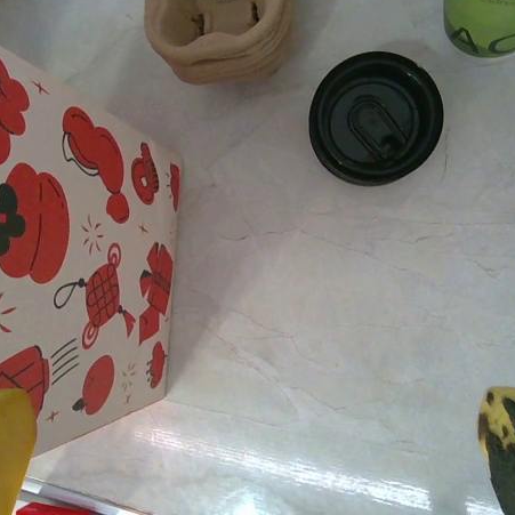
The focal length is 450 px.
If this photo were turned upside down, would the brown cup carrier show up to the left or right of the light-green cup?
Right
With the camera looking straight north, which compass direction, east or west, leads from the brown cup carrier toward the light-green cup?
East
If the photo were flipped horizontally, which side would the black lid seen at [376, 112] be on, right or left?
Left
